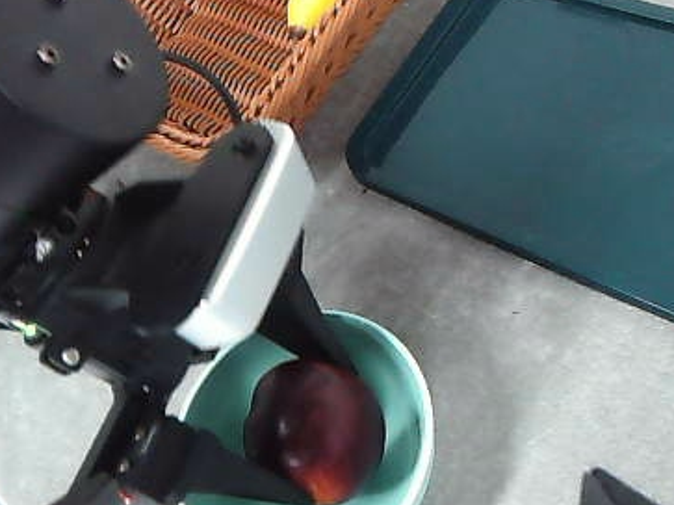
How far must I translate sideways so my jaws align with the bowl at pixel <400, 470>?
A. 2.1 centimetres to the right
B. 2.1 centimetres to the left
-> A. 2.1 centimetres to the right
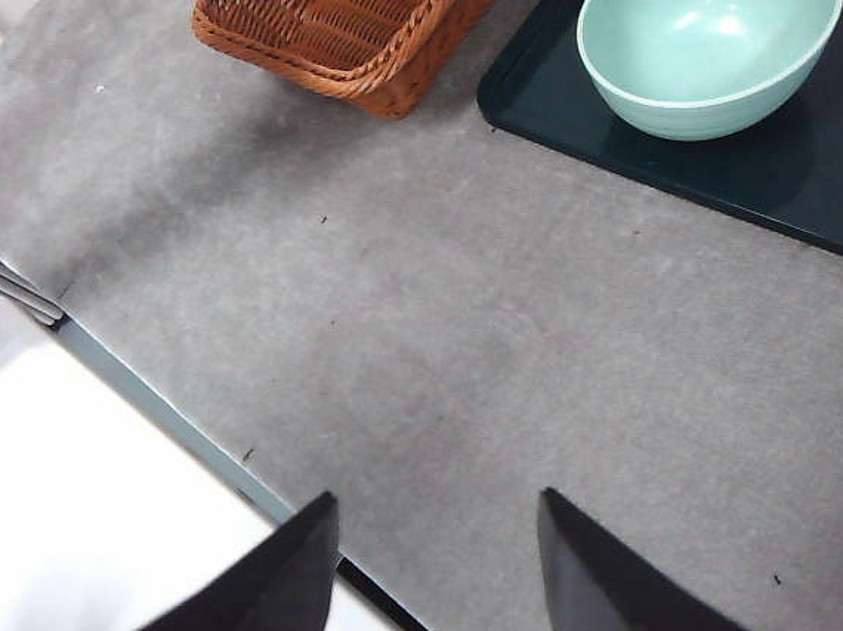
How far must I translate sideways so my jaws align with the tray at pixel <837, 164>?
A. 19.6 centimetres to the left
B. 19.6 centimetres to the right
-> B. 19.6 centimetres to the right
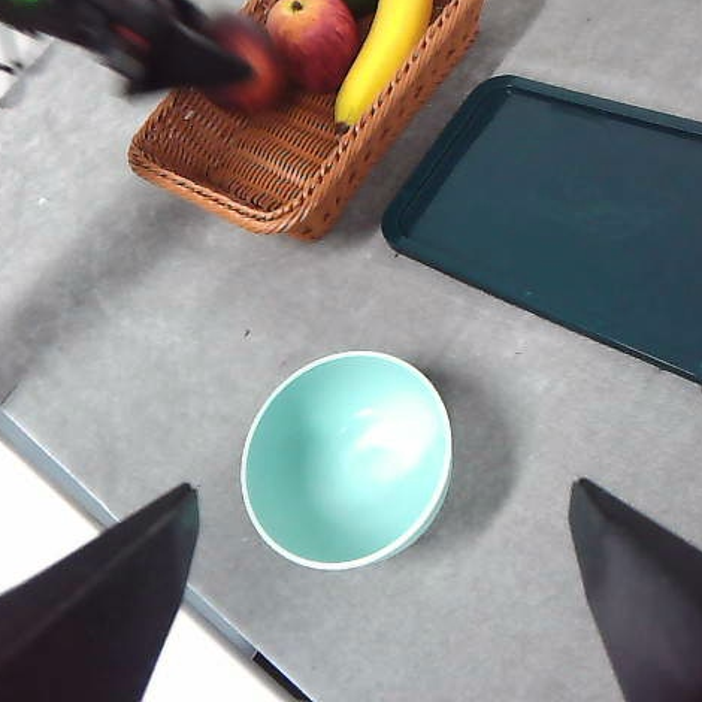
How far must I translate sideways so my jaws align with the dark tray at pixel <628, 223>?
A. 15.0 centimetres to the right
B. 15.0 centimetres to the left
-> A. 15.0 centimetres to the right
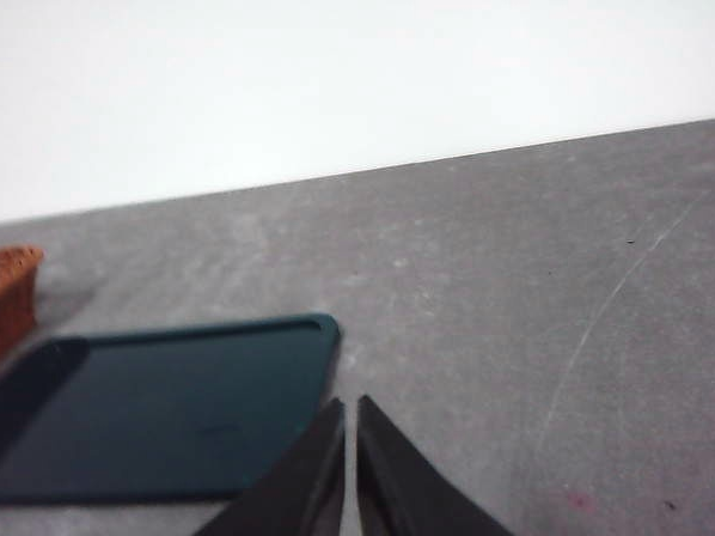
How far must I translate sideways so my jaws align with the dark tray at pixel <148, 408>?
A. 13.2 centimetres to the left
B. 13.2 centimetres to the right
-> A. 13.2 centimetres to the left
